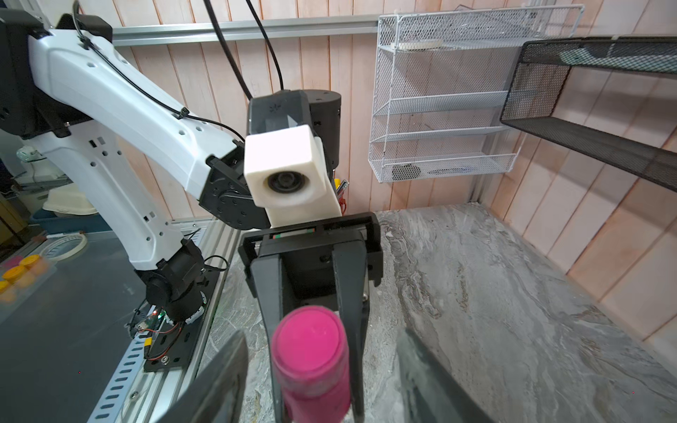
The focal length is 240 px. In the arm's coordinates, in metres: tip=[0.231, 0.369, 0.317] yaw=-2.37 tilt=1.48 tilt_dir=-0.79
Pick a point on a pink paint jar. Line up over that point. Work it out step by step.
Pink paint jar: pixel (309, 344)
Where the gripper would land: (326, 343)
Gap right in the picture ~ -0.006 m
Gap up in the picture ~ -0.004 m
Picture right, in the arm's axes = (cos(yaw), sin(yaw)) = (cos(-2.37), sin(-2.37)) = (-0.717, -0.697)
Picture up, in the arm's axes = (-sin(yaw), cos(yaw)) = (0.697, -0.717)
Move = gap right * picture right + gap up * picture up = -0.006 * (-0.717, -0.697) + (-0.004) * (0.697, -0.717) = (0.002, 0.007) m
Target = tip + move = (0.231, 0.369) + (0.002, 0.007) = (0.233, 0.376) m
Length of the move = sqrt(0.002**2 + 0.007**2) = 0.007 m
Lined up to begin with (within 0.02 m)? 0.007 < 0.02, so yes
